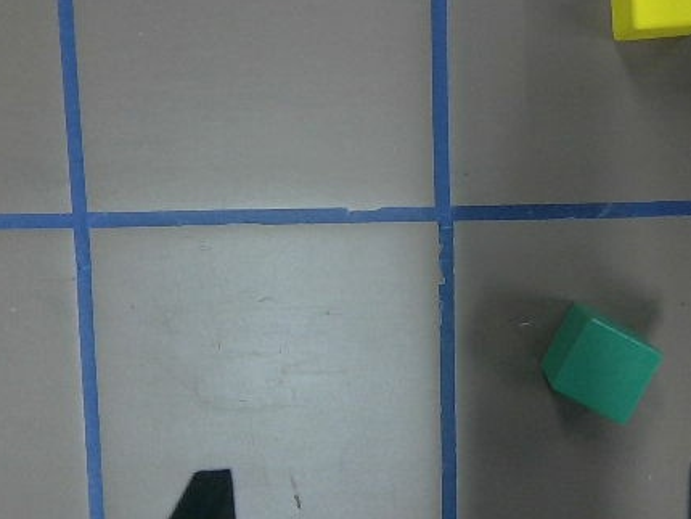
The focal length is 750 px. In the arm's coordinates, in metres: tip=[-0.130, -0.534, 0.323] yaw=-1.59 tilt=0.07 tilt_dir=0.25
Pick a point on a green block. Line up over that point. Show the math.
Green block: at (598, 363)
Where the gripper would land: (431, 281)
Error right in the picture: about 0.096 m
Error up in the picture: about -0.044 m
Picture right, in the arm's axes = (cos(yaw), sin(yaw)) = (cos(-1.59), sin(-1.59)) = (-0.019, -1.000)
Picture up, in the arm's axes = (-sin(yaw), cos(yaw)) = (1.000, -0.019)
Move = error right * picture right + error up * picture up = 0.096 * (-0.019, -1.000) + (-0.044) * (1.000, -0.019) = (-0.046, -0.095) m
Goal = tip + move = (-0.130, -0.534) + (-0.046, -0.095) = (-0.176, -0.629) m
Length of the move = sqrt((-0.046)^2 + (-0.095)^2) = 0.106 m
Lined up to begin with (within 0.02 m)? 0.106 >= 0.02, so no
